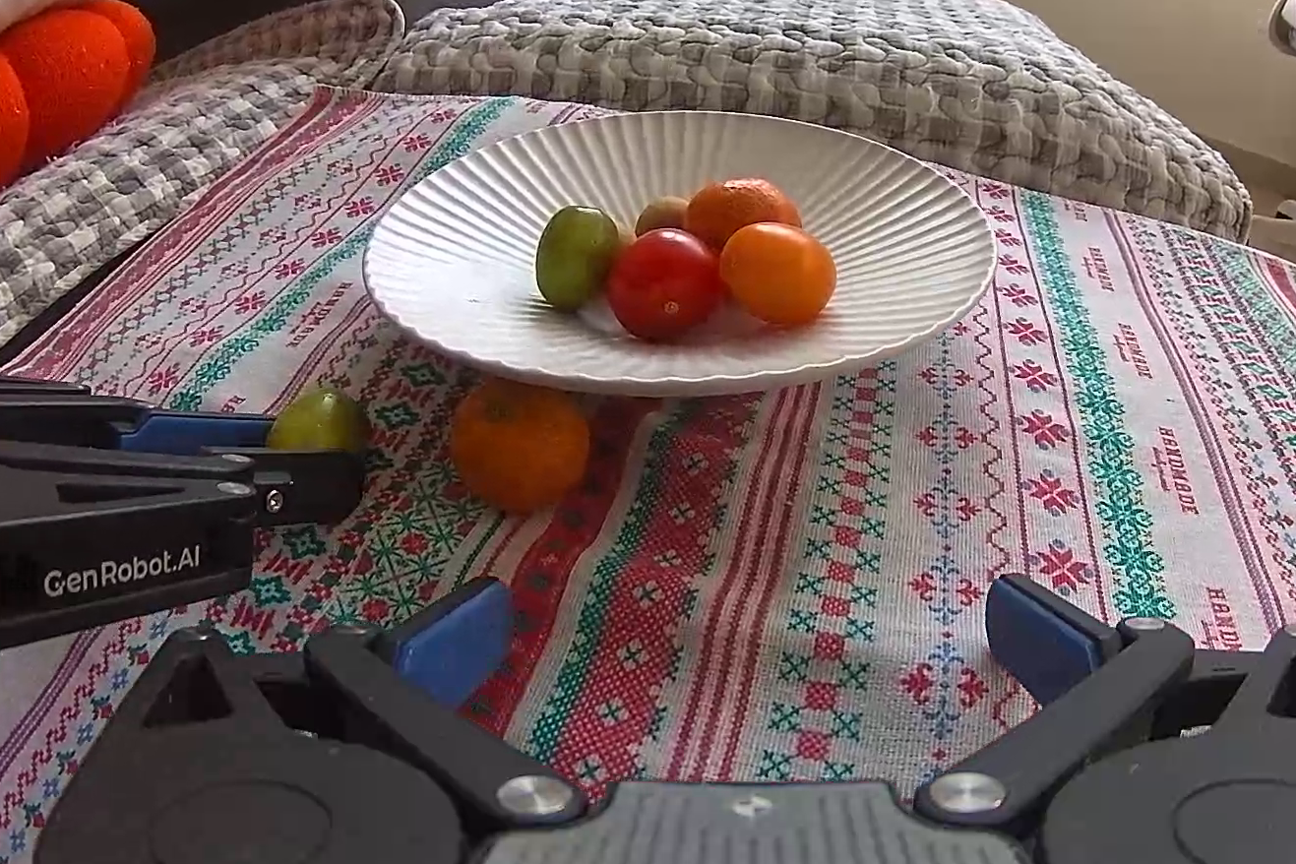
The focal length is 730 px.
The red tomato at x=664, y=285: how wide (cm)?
3.6
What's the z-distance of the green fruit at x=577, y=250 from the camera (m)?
0.227
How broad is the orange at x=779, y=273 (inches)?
1.4
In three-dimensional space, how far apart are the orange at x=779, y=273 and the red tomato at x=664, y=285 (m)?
0.035
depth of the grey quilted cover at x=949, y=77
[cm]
39.2
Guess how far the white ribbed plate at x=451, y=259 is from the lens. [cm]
23.4
